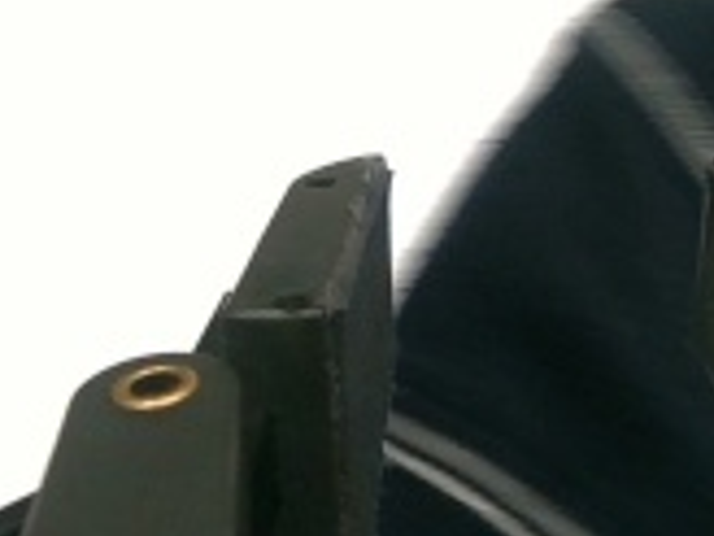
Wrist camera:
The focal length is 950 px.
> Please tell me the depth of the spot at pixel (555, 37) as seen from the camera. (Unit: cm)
22.7 centimeters.
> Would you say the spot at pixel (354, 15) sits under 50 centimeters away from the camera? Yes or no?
Yes.
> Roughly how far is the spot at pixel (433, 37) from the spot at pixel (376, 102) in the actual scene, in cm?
2.6 centimeters.
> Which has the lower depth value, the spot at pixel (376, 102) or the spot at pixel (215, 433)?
The spot at pixel (215, 433).
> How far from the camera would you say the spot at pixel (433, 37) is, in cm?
22.5 centimeters.
